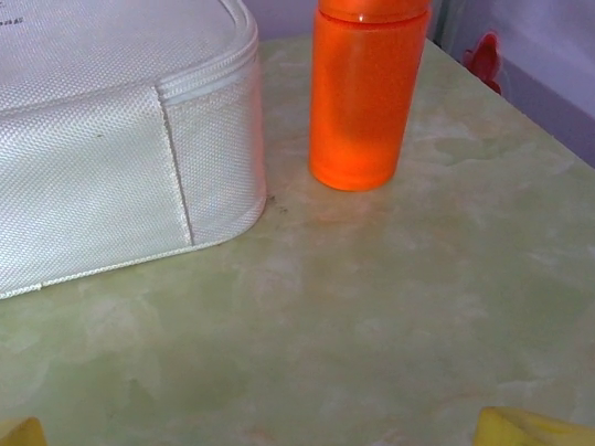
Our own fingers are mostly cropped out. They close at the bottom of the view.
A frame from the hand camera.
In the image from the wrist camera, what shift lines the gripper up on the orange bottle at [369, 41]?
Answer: 4.9 cm right, then 8.3 cm up.
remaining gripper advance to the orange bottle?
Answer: 13.8 cm.
